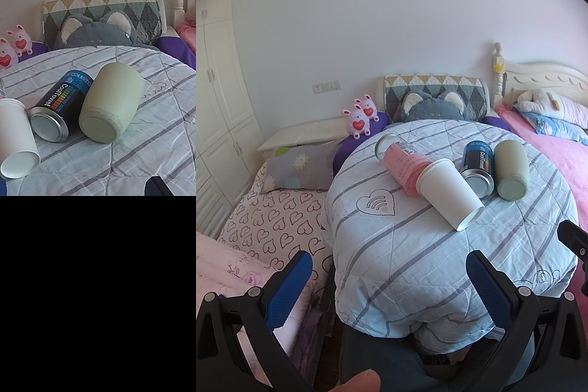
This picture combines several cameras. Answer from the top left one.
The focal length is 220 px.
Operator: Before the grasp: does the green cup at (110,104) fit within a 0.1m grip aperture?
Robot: yes
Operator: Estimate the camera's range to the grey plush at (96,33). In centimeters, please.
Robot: The depth is 98.4cm.
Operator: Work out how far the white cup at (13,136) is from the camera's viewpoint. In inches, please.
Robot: Estimated at 10.0in.
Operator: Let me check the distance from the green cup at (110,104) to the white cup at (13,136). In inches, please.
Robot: Somewhere around 5.0in.
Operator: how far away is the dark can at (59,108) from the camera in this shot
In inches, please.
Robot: Roughly 11.1in from the viewpoint.
